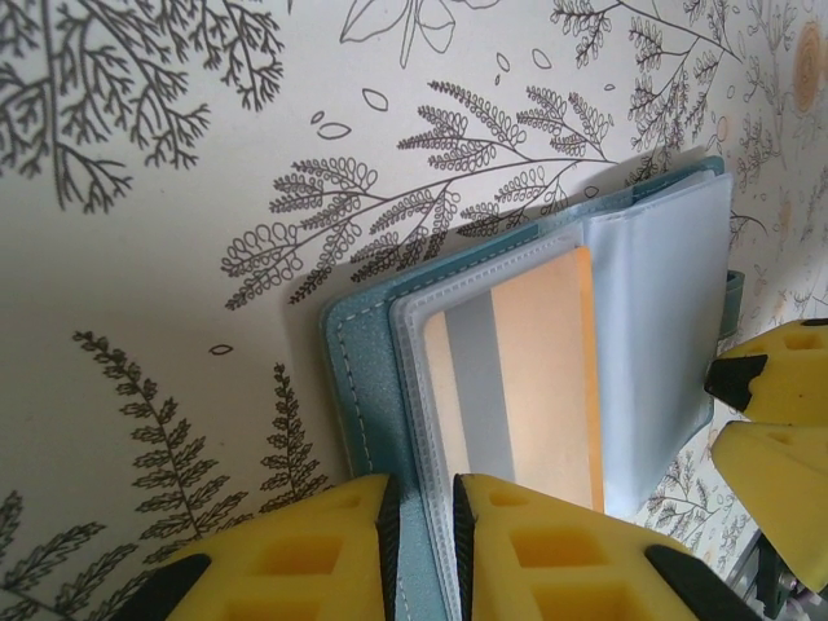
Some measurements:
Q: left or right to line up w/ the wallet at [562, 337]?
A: From what I can see, right.
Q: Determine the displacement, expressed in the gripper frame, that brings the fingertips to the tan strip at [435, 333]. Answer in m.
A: It's 0.001m right, 0.029m up and 0.010m forward in the gripper's frame.
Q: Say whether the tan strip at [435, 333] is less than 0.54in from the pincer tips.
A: nope
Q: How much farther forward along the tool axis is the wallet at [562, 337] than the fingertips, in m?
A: 0.034m forward.
